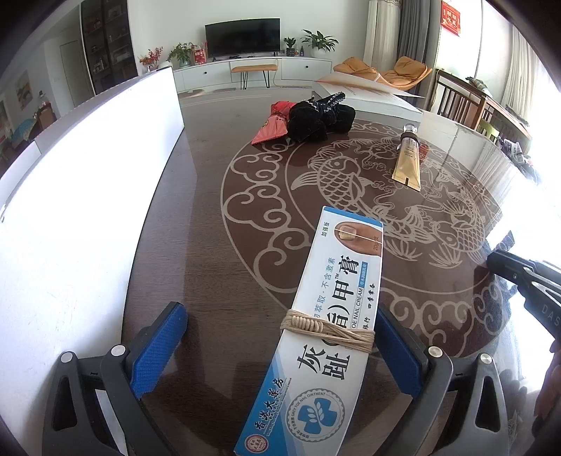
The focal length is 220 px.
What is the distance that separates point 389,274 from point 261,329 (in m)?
0.088

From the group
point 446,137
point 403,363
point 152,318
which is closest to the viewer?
point 403,363

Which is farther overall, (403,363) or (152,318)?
(152,318)

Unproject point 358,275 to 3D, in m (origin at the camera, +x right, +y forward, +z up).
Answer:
(0.042, 0.101, -0.016)

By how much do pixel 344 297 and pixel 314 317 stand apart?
1.9cm

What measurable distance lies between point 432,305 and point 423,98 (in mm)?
2636

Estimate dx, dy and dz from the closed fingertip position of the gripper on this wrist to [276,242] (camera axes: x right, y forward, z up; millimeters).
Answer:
(1, 12, 35)

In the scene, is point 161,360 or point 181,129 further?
point 181,129

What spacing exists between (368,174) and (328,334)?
164 mm

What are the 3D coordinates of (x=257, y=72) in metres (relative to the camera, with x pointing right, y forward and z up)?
(-0.203, 1.905, 1.959)

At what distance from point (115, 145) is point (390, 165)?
254 mm

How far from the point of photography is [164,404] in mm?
80

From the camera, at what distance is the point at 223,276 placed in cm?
12.7

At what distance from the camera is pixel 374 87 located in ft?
1.096

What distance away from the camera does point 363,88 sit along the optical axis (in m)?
0.339

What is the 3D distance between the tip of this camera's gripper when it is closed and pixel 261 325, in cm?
2.3

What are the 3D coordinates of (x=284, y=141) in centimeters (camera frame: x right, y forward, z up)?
(1.0, 22.4, 11.5)

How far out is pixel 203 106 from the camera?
32.1 cm

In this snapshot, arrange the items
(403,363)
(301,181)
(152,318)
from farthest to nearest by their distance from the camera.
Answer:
1. (301,181)
2. (152,318)
3. (403,363)

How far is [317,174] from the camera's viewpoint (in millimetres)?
186

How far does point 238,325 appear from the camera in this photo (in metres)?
0.110

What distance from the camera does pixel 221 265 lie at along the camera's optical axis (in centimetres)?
13.2

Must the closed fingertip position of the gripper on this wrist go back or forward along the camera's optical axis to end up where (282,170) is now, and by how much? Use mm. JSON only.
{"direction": "forward", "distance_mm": 59}

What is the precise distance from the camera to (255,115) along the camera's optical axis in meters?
0.275

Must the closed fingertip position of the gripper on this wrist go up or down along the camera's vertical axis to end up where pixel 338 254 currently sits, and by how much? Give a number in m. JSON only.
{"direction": "up", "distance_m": 0.029}

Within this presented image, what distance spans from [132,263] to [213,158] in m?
0.133

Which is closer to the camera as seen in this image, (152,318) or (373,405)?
(373,405)
